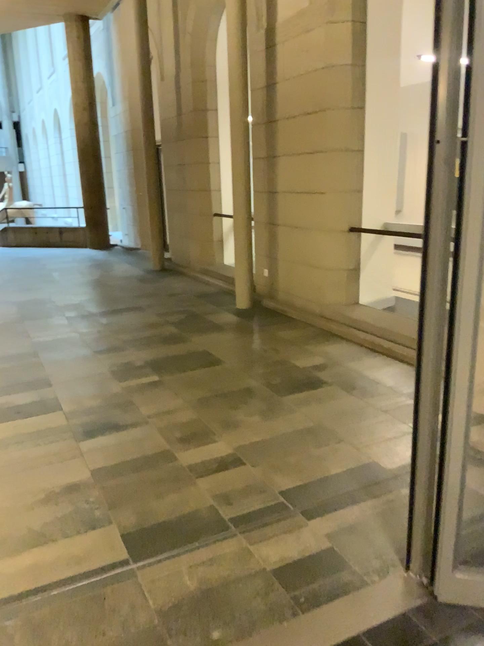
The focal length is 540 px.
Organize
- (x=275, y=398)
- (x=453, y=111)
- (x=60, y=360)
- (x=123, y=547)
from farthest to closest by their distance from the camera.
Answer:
(x=60, y=360) > (x=275, y=398) > (x=123, y=547) > (x=453, y=111)

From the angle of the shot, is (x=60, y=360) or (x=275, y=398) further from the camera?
(x=60, y=360)

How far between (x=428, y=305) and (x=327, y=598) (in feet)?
3.60

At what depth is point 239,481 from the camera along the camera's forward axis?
2701 mm

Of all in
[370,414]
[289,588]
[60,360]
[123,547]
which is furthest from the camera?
[60,360]

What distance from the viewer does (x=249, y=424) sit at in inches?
131

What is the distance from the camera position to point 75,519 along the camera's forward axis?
244cm

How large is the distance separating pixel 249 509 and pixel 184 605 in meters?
0.63

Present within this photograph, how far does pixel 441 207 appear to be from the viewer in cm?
165

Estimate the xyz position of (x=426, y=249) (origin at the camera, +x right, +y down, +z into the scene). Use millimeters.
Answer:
(586, -209, 1710)

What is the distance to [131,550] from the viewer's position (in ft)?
7.30

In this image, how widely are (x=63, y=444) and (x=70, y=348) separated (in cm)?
183

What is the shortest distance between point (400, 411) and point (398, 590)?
1627 mm

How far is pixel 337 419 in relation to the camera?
11.0ft

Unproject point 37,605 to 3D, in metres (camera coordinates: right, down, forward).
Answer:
(-0.73, 1.05, 1.95)

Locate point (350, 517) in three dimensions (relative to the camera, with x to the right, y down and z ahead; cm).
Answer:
(48, 89, 239)

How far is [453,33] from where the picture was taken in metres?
1.51

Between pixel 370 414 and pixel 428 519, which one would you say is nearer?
pixel 428 519

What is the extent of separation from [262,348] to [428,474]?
281cm

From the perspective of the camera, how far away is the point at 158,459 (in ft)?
9.67

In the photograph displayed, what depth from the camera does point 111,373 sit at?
4230 mm

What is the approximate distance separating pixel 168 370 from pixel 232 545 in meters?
2.12
